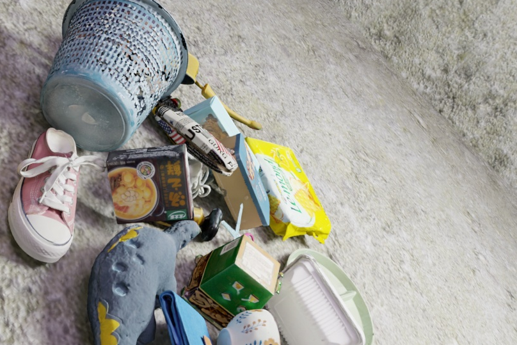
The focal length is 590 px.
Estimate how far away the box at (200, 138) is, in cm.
97.0
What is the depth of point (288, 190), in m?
1.179
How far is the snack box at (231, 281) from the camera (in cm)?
91.3
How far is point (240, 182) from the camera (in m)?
1.041
